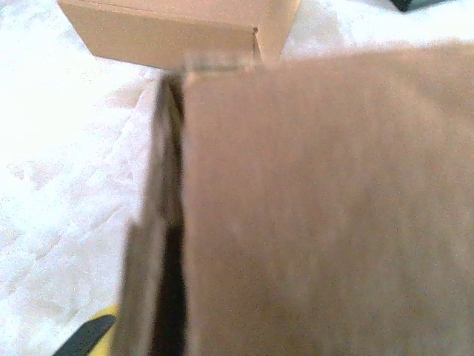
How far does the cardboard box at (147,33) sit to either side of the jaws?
6.4 cm to the left
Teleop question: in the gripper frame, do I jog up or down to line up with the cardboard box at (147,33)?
up
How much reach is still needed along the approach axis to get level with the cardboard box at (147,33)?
16.8 cm
